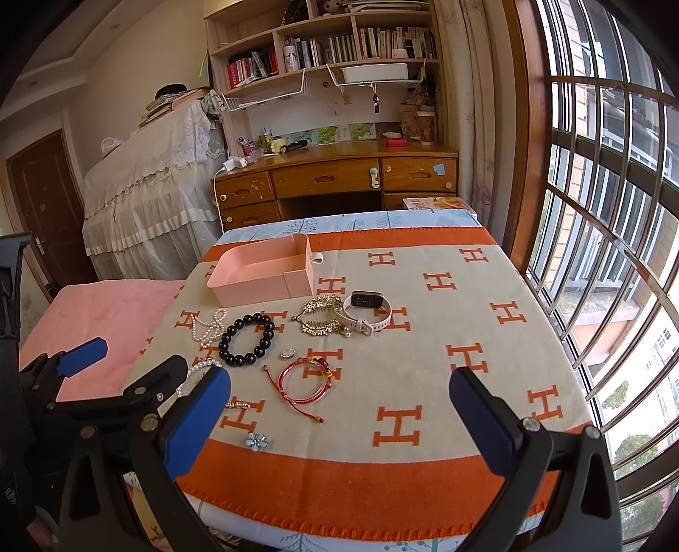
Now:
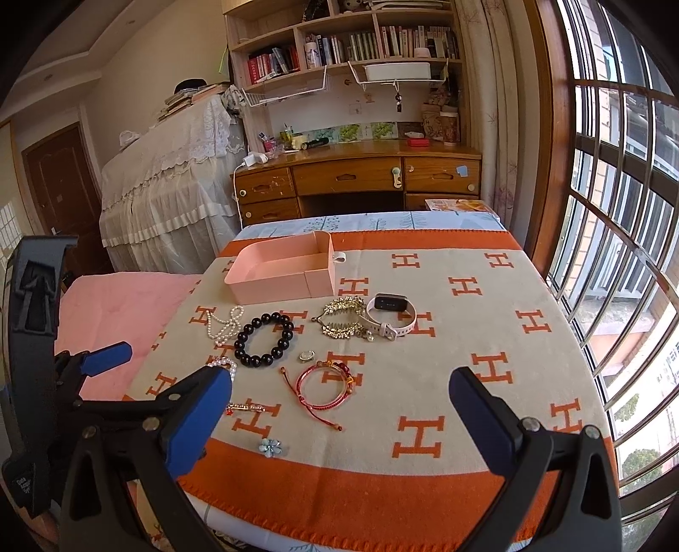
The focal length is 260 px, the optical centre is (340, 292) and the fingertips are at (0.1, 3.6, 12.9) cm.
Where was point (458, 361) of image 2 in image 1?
[435, 355]
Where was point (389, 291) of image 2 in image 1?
[365, 289]
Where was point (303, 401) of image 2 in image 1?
[285, 396]
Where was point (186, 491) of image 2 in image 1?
[183, 489]
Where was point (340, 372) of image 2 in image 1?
[320, 367]
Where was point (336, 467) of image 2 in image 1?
[320, 458]
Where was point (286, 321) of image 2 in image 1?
[267, 321]
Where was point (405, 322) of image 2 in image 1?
[381, 318]
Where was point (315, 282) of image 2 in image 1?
[293, 283]
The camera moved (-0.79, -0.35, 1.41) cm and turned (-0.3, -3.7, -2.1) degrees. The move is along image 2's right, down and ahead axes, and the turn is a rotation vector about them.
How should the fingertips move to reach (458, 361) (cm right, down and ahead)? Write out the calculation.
In image 1: (435, 355)
Lens distortion: too large to triangulate
Depth by eye ~ 26.9 cm
Right of the camera ~ 13.5 cm
Down from the camera ~ 8.0 cm
From the fingertips = (right, down, depth) - fingertips = (13.5, 8.0, 26.9) - (0.1, 3.6, 12.9) = (13.4, 4.4, 14.0) cm
Would the fingertips close on that exact spot? no
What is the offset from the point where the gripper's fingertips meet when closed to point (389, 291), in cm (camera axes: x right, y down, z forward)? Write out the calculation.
In image 1: (365, 289)
Lens distortion: small
Corrected for the turn = (365, 289) rotated by (0.3, 3.7, 2.1) degrees = (382, 289)
Parallax in x = 382 - 389 = -7 px, too small to triangulate
Depth by eye ~ 38.2 cm
Right of the camera = (x - centre x) * depth / focal length = (389 - 340) * 38.2 / 260 = 7.2 cm
Down from the camera = (y - centre y) * depth / focal length = (291 - 292) * 38.2 / 260 = -0.1 cm
From the fingertips = (right, down, depth) - fingertips = (7.2, -0.1, 38.2) - (0.1, 3.6, 12.9) = (7.1, -3.7, 25.3) cm
Would the fingertips close on that exact spot? no
